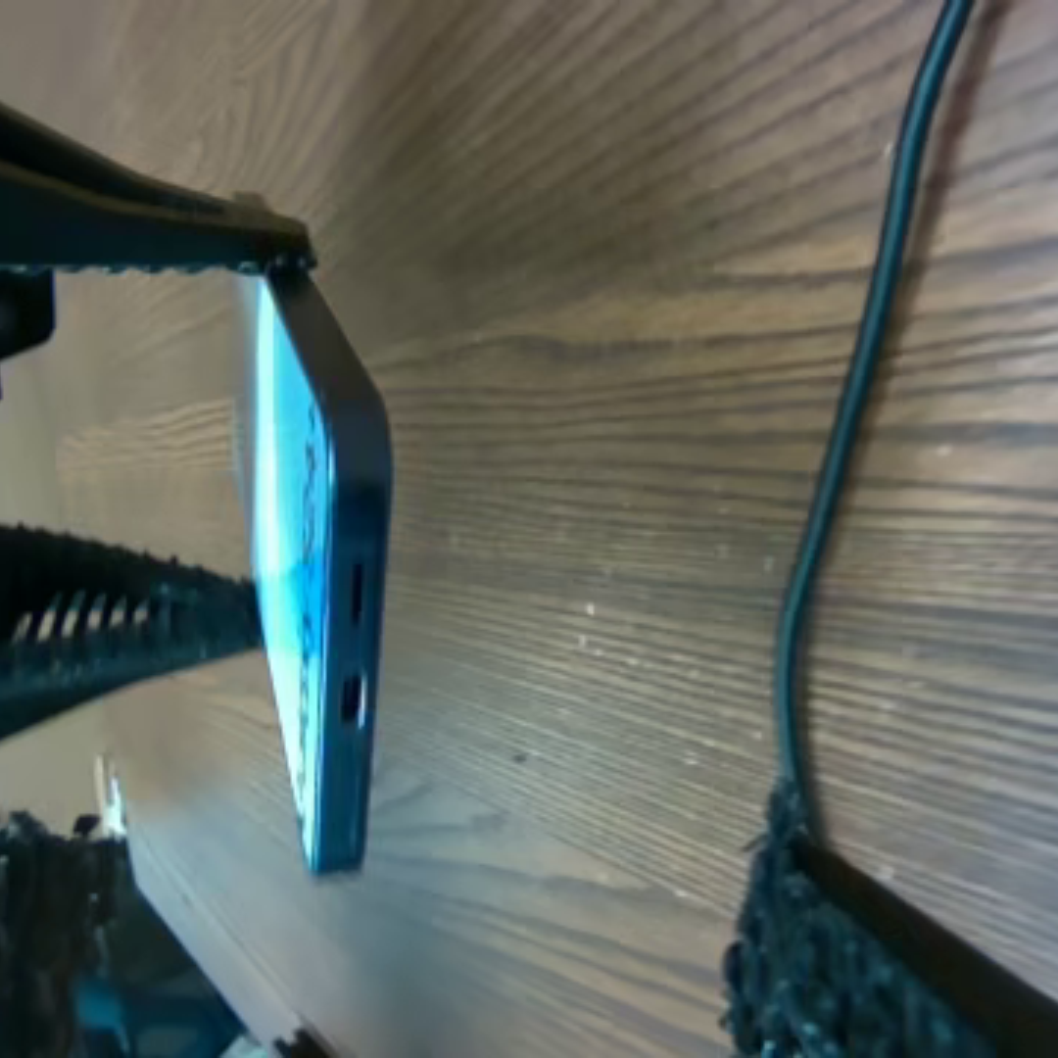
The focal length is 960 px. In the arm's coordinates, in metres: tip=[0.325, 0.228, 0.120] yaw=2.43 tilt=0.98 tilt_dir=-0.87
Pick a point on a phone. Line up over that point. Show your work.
Phone: pixel (318, 471)
Where the gripper would land: (1048, 605)
Gap right in the image ≈ -0.033 m
Gap up in the image ≈ 0.034 m
Image right, in the arm's axes = (cos(yaw), sin(yaw)) = (cos(2.43), sin(2.43)) = (-0.757, 0.653)
Image up, in the arm's axes = (-sin(yaw), cos(yaw)) = (-0.653, -0.757)
Move = gap right × image right + gap up × image up = -0.033 × (-0.757, 0.653) + 0.034 × (-0.653, -0.757) = (0.003, -0.047) m
New position = tip + move = (0.325, 0.228) + (0.003, -0.047) = (0.328, 0.181) m
Distance to move = √(0.003² + (-0.047)²) = 0.047 m
Lined up before moving (within 0.02 m)? 0.047 ≥ 0.02, so no
